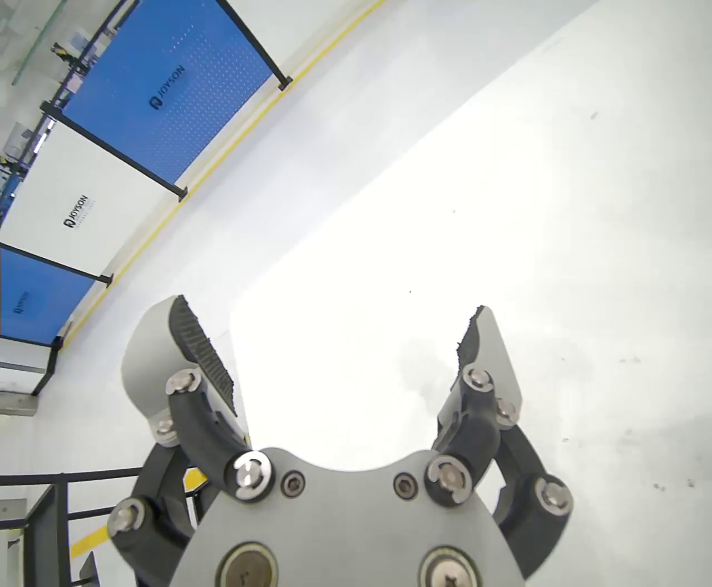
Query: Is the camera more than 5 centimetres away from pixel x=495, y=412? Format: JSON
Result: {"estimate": true}
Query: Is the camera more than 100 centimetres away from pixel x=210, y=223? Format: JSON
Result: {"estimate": true}
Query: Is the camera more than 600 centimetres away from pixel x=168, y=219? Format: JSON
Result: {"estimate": false}
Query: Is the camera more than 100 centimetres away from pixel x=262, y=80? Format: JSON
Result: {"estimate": true}
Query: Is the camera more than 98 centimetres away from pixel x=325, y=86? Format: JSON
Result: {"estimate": true}
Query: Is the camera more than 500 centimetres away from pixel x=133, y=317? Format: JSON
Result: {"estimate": false}
